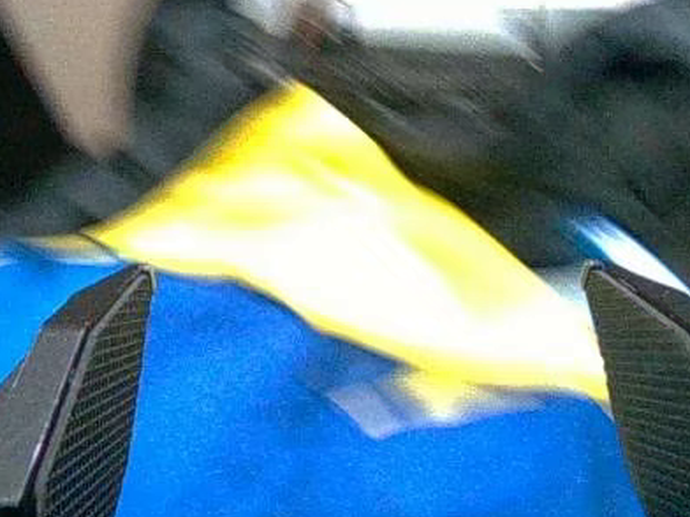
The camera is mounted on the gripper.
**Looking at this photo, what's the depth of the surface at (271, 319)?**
21.7cm

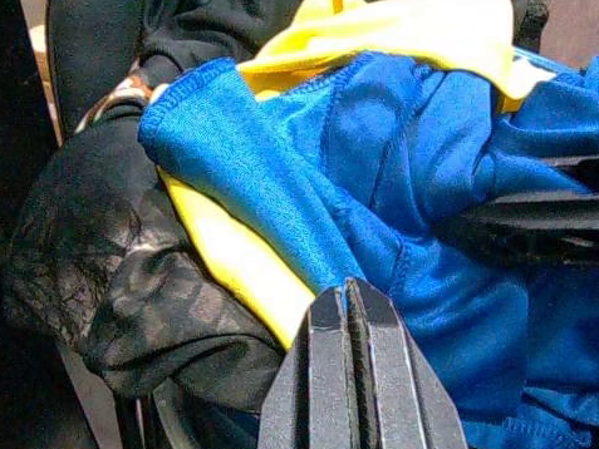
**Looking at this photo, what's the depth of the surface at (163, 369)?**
14.3cm

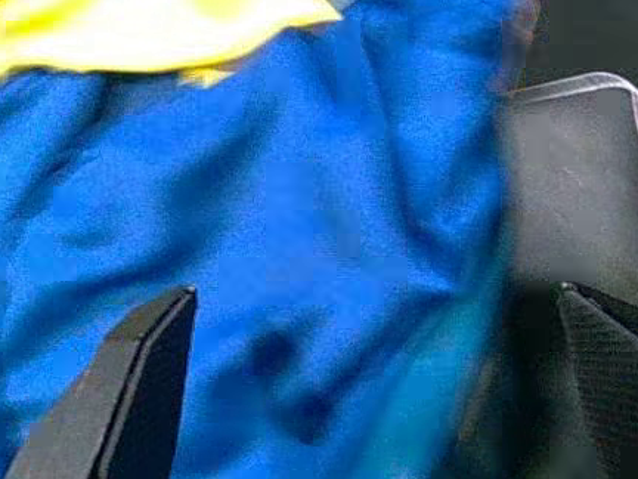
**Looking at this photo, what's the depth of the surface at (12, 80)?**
19.7cm

